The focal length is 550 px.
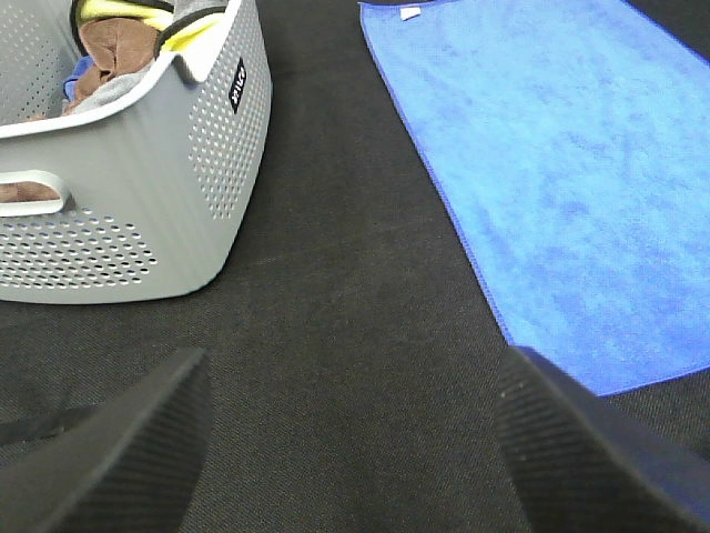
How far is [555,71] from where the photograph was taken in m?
0.606

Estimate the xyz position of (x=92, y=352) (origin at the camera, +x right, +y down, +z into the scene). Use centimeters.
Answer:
(-20.3, 8.6, 43.0)

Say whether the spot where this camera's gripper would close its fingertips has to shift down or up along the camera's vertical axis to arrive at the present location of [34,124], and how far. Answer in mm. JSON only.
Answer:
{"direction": "up", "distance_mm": 99}

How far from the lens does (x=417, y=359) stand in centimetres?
39.8

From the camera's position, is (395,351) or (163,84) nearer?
(163,84)

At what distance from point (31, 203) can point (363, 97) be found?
36.1 centimetres

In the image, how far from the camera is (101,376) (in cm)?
41.5

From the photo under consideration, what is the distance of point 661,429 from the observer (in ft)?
1.154

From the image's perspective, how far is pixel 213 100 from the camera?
422 mm

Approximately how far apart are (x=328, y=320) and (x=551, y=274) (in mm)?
180

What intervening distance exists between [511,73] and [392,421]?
1.371 ft

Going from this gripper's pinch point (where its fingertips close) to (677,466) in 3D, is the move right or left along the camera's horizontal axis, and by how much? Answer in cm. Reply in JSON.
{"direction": "right", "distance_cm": 4.4}

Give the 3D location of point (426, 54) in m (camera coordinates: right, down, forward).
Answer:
(0.087, -0.222, 0.652)

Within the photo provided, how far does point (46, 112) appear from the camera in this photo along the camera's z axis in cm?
59.9

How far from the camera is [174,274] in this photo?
1.399 feet

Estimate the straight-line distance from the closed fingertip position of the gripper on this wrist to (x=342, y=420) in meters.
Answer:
0.269

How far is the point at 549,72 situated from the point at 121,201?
1.539 feet

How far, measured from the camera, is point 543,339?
0.400 meters

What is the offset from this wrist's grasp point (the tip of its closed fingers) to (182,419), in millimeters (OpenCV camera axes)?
(-31, 1, -19)

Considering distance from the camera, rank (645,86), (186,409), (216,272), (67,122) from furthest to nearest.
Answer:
(645,86) > (216,272) > (67,122) > (186,409)

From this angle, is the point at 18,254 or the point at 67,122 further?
the point at 18,254

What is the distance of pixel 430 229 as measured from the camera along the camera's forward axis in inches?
18.80

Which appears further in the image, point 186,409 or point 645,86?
point 645,86

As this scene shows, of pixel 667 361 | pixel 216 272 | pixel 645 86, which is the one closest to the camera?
pixel 667 361

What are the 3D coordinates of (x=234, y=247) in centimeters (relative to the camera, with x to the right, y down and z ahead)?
(-10.5, 0.4, 48.6)

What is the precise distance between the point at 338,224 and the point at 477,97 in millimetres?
226

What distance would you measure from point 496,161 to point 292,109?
0.233 metres
